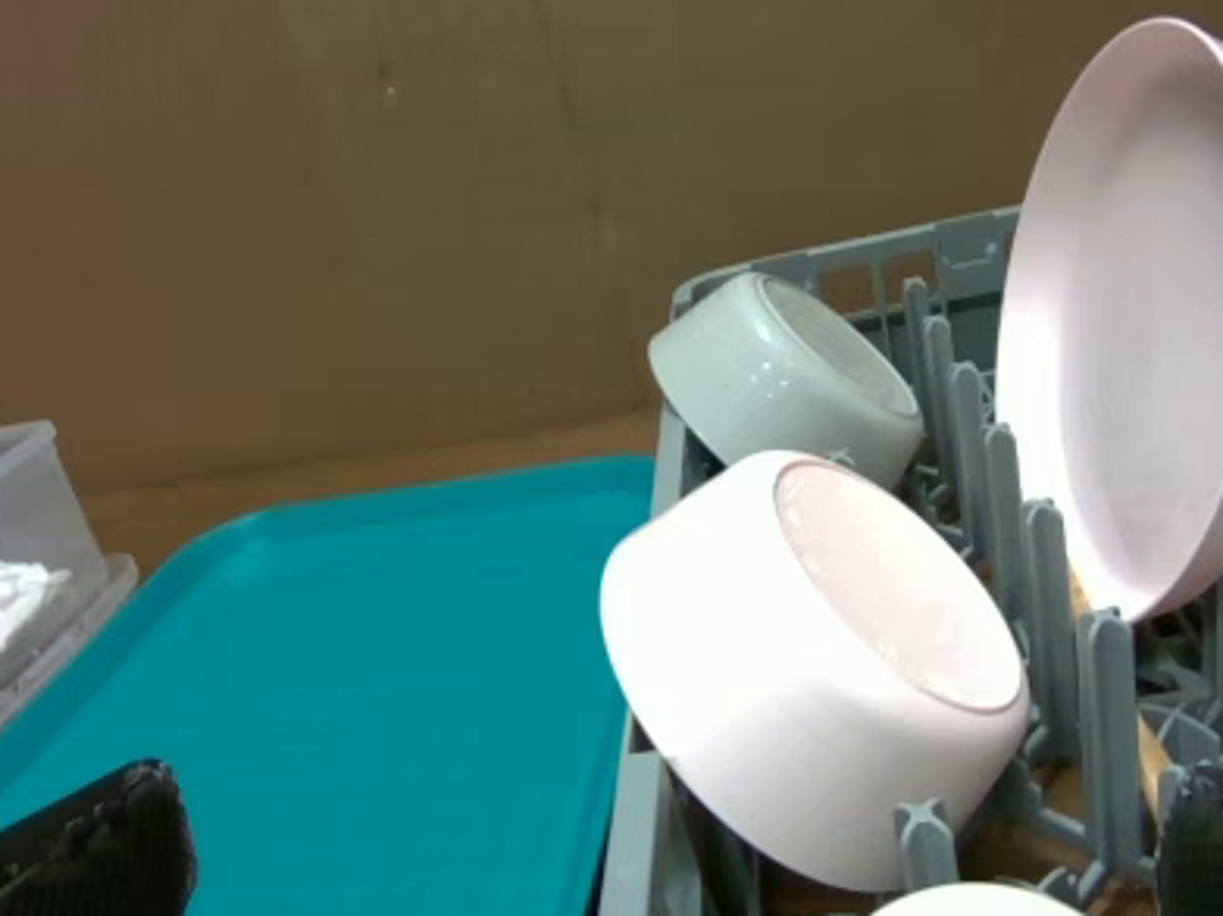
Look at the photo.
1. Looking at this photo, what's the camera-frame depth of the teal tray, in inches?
18.3
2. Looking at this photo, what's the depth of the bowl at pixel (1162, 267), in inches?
12.8
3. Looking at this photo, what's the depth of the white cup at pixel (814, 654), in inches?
8.8
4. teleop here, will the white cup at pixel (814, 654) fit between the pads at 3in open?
No.
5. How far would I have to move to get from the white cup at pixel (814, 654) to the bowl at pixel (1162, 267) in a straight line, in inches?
7.5
